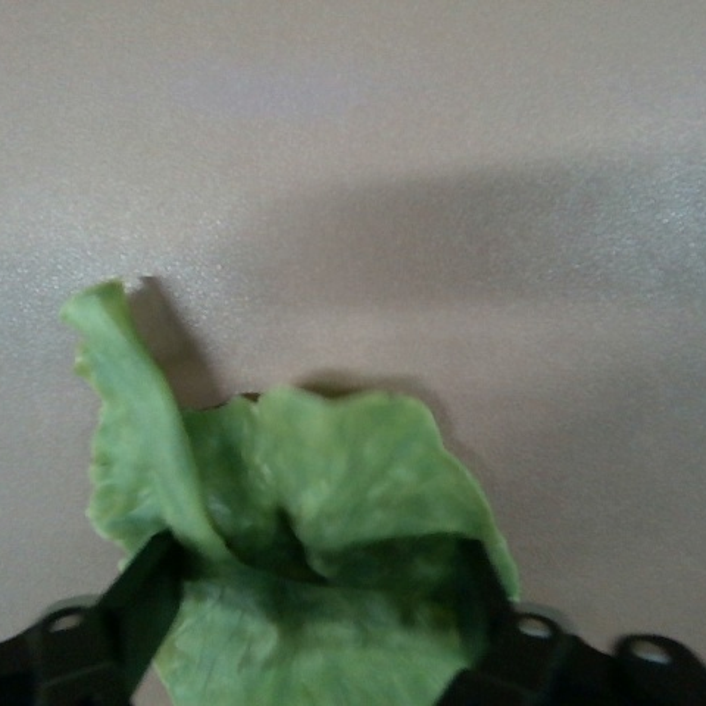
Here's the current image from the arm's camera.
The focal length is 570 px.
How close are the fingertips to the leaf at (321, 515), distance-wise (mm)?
40
